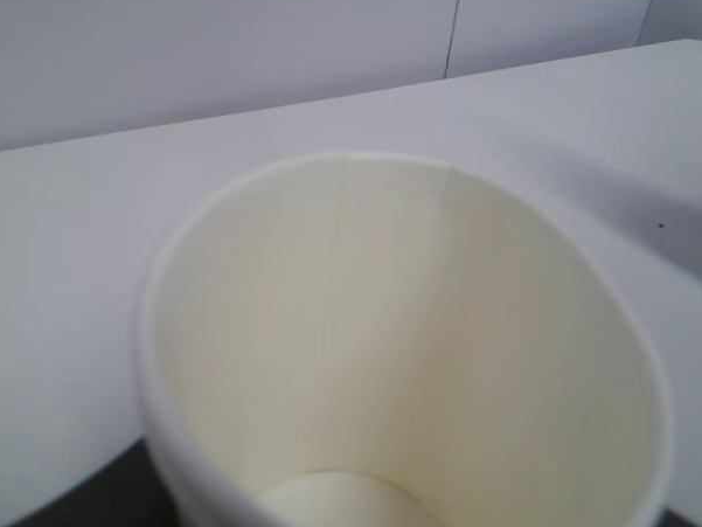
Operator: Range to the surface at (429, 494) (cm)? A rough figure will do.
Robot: The z-distance from the camera to the surface at (429, 494) is 15cm.
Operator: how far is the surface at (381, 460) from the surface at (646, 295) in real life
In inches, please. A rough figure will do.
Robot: Taking depth into account, the surface at (646, 295) and the surface at (381, 460) are 6in apart.
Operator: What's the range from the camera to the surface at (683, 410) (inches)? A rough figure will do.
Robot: In camera coordinates, the surface at (683, 410) has a depth of 7in.
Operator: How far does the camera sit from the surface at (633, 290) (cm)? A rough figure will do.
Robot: The estimated depth of the surface at (633, 290) from the camera is 24cm.
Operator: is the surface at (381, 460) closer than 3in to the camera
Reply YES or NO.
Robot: NO
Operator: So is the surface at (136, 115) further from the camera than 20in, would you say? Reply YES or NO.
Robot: NO
